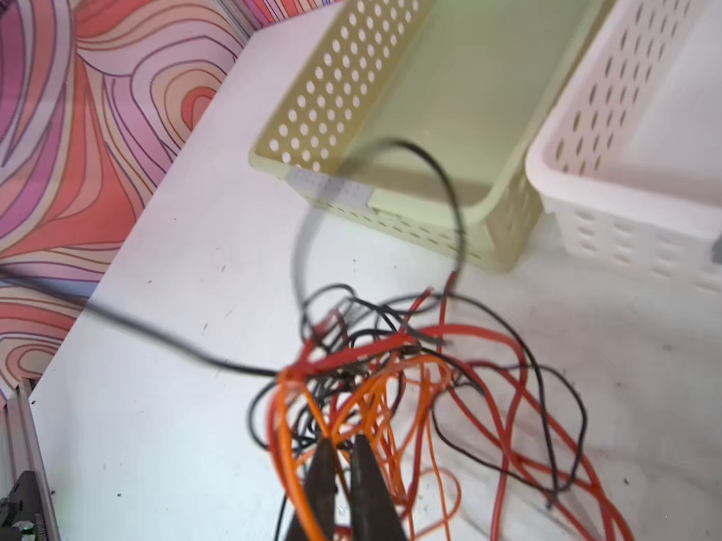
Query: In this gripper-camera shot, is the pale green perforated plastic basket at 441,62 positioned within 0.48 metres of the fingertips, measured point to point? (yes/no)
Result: Yes
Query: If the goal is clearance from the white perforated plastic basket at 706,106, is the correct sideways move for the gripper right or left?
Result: left
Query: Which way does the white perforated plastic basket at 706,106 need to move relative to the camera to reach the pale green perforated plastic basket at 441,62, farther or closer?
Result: farther
